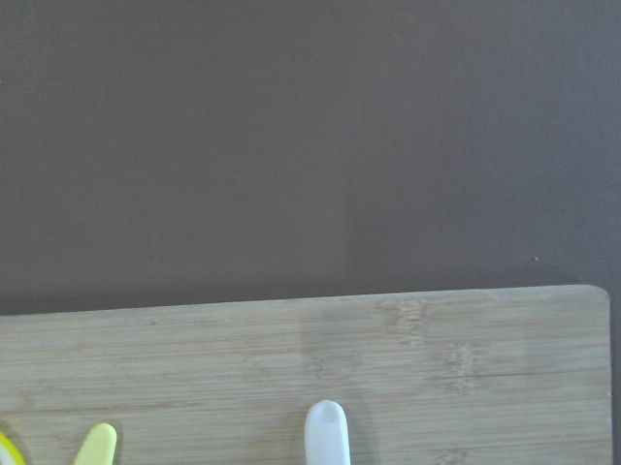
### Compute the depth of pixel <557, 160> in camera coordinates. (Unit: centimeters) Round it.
I'd estimate 20 centimeters.

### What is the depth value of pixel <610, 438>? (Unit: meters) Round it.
Somewhere near 0.19 meters.

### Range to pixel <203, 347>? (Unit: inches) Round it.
About 7 inches.

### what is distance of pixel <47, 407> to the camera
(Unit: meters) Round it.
Around 0.19 meters.

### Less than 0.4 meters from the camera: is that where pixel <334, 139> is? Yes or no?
Yes.

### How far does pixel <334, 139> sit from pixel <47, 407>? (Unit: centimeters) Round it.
About 17 centimeters.

